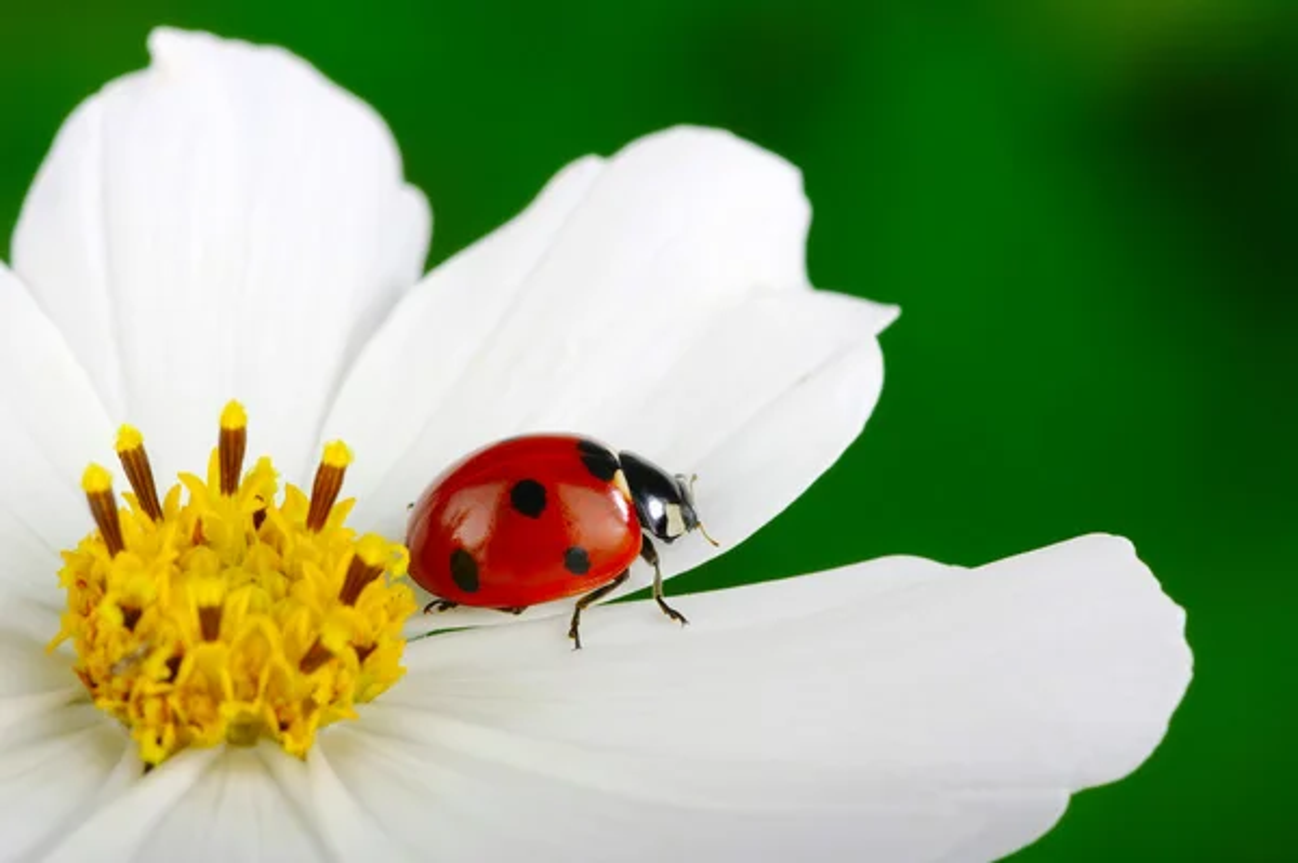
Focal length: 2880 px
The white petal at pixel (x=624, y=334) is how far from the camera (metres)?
Approximately 0.077 metres.
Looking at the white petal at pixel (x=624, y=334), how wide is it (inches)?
Approximately 0.6 inches.
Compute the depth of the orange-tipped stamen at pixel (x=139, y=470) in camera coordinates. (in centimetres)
Around 7.0 centimetres.
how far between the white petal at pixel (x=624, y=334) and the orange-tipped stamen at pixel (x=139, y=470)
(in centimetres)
Estimated: 1.4 centimetres.
